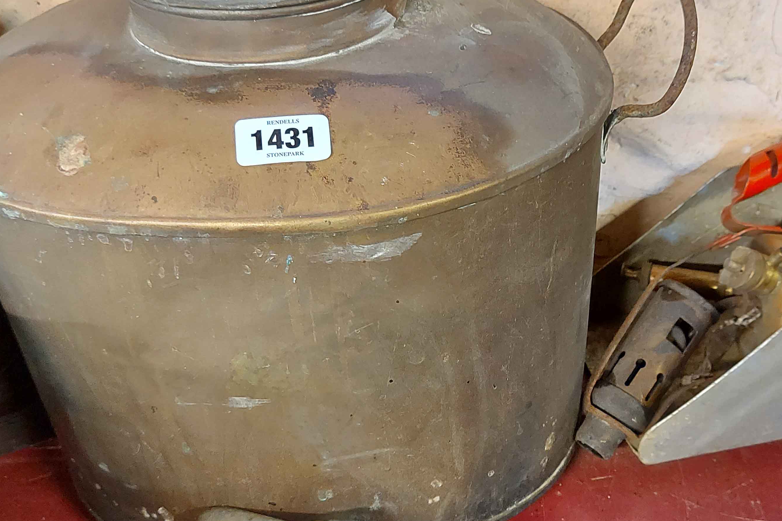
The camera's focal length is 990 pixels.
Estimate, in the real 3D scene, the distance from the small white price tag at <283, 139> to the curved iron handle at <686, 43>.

276 mm

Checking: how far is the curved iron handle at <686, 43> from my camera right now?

632 mm

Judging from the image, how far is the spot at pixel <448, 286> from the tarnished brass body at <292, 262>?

93 mm

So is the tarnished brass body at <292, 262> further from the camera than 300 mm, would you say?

yes

